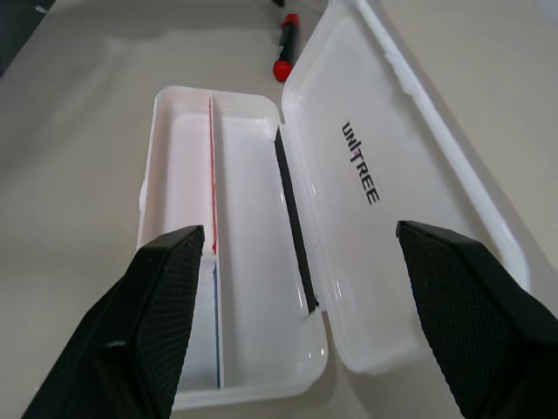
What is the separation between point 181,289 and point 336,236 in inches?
4.50

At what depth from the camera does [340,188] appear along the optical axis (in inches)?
7.27

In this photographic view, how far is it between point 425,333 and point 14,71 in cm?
29.4

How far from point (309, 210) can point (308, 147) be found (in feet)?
0.143

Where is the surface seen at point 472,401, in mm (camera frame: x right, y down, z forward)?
(39, 37, 66)

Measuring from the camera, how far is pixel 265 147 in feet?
0.831

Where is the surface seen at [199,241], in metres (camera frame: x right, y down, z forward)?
(-0.023, 0.009, 0.104)

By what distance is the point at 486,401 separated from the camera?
0.063m

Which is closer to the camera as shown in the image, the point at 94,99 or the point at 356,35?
the point at 356,35

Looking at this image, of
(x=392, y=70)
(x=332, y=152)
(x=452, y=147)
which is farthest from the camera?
(x=332, y=152)

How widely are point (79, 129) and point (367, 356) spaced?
0.698ft

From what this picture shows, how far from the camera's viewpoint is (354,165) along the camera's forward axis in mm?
175

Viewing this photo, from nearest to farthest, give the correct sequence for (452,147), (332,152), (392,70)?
(452,147) < (392,70) < (332,152)

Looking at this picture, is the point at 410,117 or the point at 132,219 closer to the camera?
the point at 410,117

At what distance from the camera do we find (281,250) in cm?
20.9

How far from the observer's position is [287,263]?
0.205 m

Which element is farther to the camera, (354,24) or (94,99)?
(94,99)

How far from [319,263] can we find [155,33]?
0.827 ft

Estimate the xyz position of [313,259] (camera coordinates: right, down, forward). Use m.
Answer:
(0.022, 0.028, 0.195)

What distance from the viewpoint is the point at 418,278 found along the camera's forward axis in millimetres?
91

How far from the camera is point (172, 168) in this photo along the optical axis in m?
0.219

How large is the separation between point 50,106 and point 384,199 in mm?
220

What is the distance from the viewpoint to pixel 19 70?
23.8 cm
